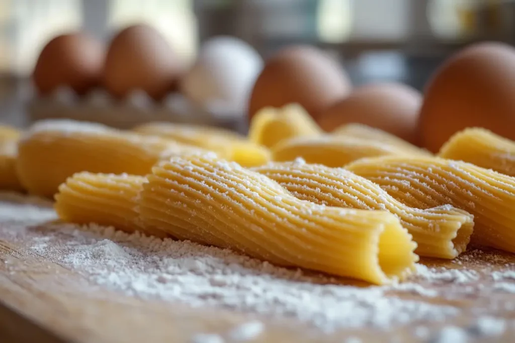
The true width of the white egg at (223, 75) is 5 cm.
The pale yellow pasta at (271, 221) is approximately 2 cm in width.
Relative to the camera, the pasta opening at (395, 252) sits at a depth of 25 cm.
Measured along its longest side, the pale yellow pasta at (271, 221) is about 8 cm.
